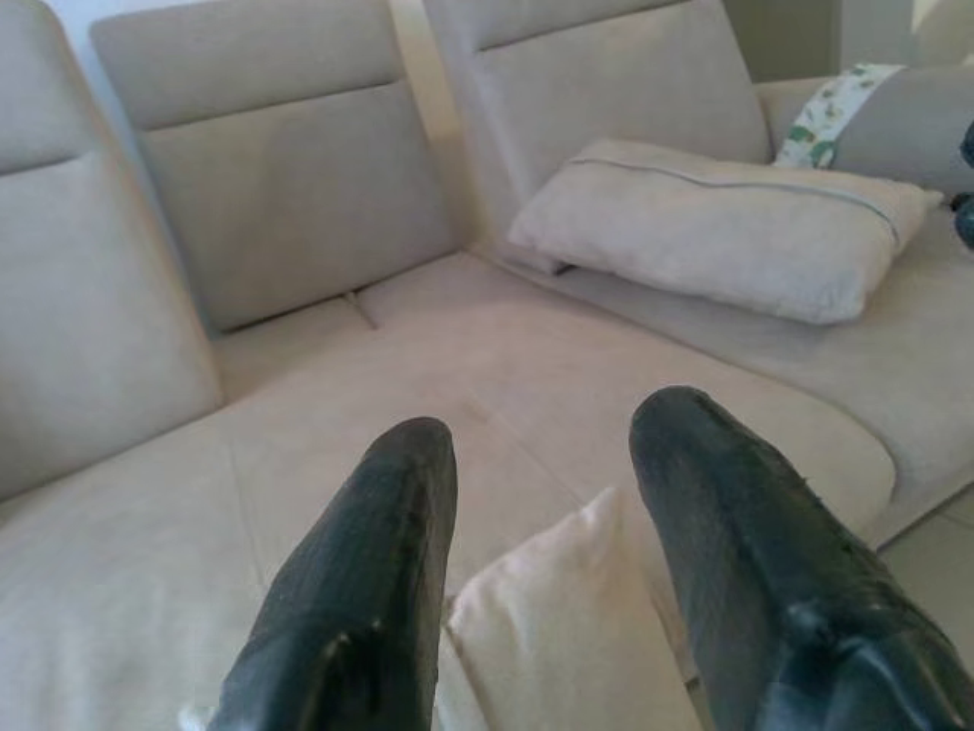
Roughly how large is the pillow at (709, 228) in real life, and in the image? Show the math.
Physical size: about 50.8 cm
Endpoints: (533, 199), (894, 259)
Apparent size = sqrt((894 - 533)^2 + (259 - 199)^2) = 366 px
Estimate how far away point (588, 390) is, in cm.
72.7
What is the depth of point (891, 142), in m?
1.030
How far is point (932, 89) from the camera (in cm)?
100.9
